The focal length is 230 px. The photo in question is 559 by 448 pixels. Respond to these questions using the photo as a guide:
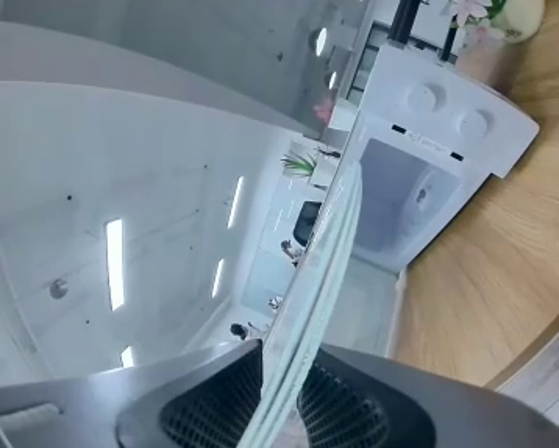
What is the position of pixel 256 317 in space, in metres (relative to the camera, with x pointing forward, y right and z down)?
(5.766, -0.586, 2.396)

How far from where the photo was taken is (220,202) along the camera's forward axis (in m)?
4.716

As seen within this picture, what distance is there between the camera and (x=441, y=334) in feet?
0.993

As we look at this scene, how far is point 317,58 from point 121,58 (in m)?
4.905

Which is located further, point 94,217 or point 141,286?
point 141,286

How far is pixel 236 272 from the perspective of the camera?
600.8cm

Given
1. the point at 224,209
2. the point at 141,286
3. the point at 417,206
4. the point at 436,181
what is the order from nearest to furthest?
the point at 436,181, the point at 417,206, the point at 141,286, the point at 224,209

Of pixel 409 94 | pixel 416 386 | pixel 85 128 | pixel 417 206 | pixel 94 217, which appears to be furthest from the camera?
pixel 94 217

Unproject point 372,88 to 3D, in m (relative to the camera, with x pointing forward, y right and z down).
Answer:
(0.277, 0.123, -0.182)

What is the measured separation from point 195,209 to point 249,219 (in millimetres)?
1689

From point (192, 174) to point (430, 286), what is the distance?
152.53 inches

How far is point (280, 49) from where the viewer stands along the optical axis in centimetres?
354.0

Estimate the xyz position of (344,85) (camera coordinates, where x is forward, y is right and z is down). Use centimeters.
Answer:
(555.2, 168.0, -365.5)

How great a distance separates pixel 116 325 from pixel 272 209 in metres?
3.889

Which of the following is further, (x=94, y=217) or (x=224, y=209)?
(x=224, y=209)

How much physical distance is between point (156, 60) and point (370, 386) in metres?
1.595

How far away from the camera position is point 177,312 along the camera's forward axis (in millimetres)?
4743

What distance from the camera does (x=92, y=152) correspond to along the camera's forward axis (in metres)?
2.194

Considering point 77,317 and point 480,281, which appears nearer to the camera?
point 480,281

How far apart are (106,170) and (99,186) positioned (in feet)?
0.681

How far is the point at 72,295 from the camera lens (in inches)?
96.52

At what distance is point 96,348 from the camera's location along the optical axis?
2973 mm

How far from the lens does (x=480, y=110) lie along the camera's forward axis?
0.227m
